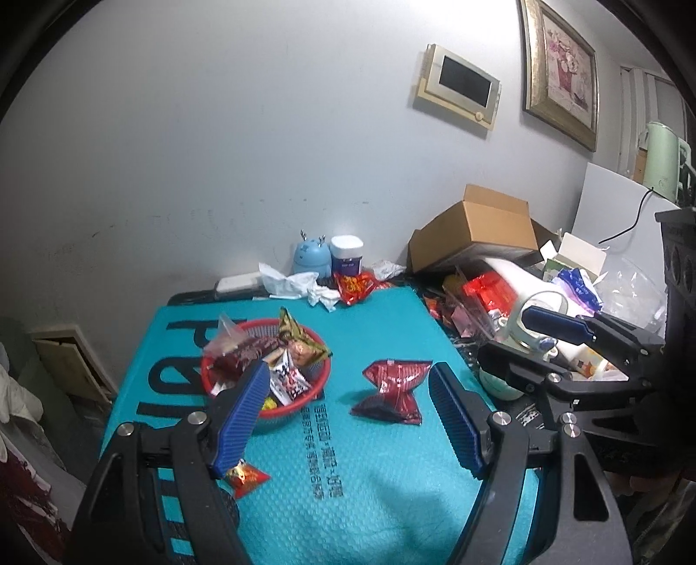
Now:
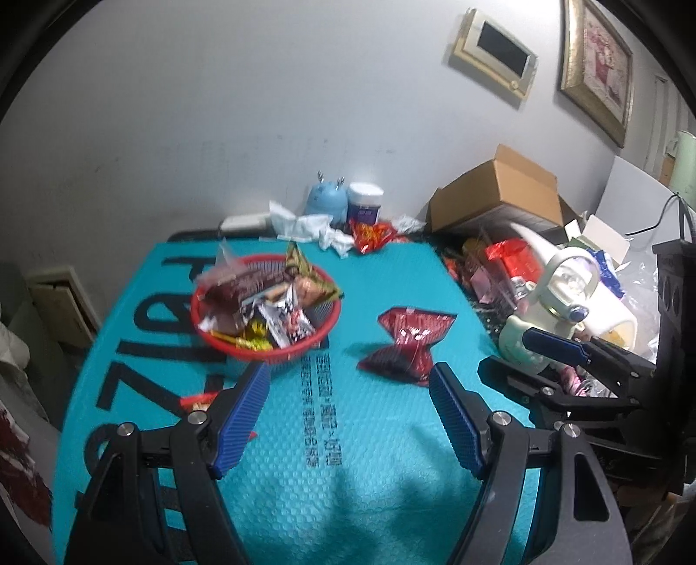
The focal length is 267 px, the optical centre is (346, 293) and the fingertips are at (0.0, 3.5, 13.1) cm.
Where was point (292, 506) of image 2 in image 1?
[305, 532]
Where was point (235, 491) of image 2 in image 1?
[256, 524]
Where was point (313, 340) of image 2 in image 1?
[311, 395]
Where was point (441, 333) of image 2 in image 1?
[420, 378]
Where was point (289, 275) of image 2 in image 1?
[283, 341]
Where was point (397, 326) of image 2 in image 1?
[380, 377]
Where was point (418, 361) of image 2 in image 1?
[401, 404]
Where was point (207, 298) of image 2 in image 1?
[215, 368]
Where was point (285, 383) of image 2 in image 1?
[290, 432]
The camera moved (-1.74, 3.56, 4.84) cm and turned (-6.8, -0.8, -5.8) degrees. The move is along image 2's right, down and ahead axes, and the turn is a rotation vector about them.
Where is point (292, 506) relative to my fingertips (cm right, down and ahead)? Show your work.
In image 1: (305, 532)
Lens distortion: too large to triangulate
Estimated depth ~ 18.1 cm
Right of the camera ~ -4.8 cm
Down from the camera ~ 19.3 cm
From the fingertips = (right, down, depth) - fingertips = (-4.8, 19.3, 18.1) - (0.0, 3.5, 13.1) = (-4.8, 15.8, 5.0) cm
If I closed now, would that point be between the fingertips? no
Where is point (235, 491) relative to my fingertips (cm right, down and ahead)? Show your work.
In image 1: (256, 524)
Lens distortion: too large to triangulate
Estimated depth ~ 18.0 cm
Right of the camera ~ -10.3 cm
Down from the camera ~ 18.3 cm
From the fingertips = (right, down, depth) - fingertips = (-10.3, 18.3, 18.0) - (0.0, 3.5, 13.1) = (-10.3, 14.8, 4.9) cm
If I closed now, would that point be between the fingertips? no
